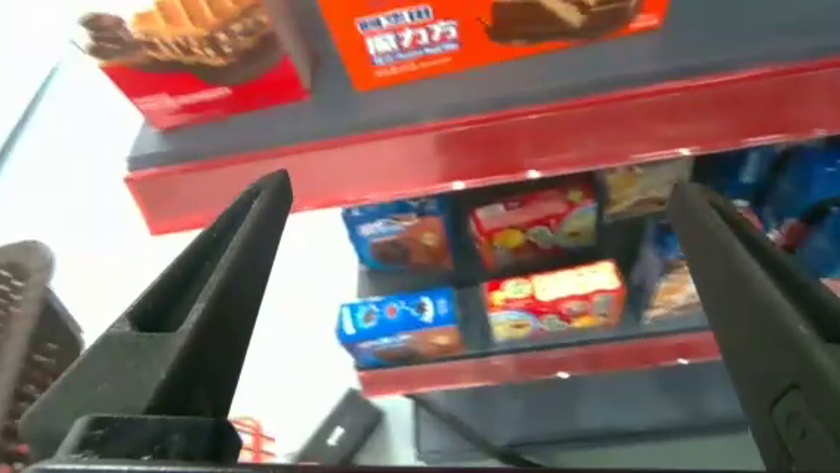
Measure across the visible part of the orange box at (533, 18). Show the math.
Physical size: about 17.9 cm
Endpoints: (326, 18), (663, 18)
Size in pixels = 663 - 326 = 337 px
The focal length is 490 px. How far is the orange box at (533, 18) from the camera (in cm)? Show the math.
Distance from the camera = focal length * physical size / size in pixels = 490 * 17.9 / 337 = 26.0 cm
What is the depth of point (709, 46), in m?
0.26
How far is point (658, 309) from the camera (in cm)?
56.9
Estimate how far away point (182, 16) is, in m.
0.23
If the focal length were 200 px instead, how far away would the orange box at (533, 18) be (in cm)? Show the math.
Distance from the camera = focal length * physical size / size in pixels = 200 * 17.9 / 337 = 10.6 cm
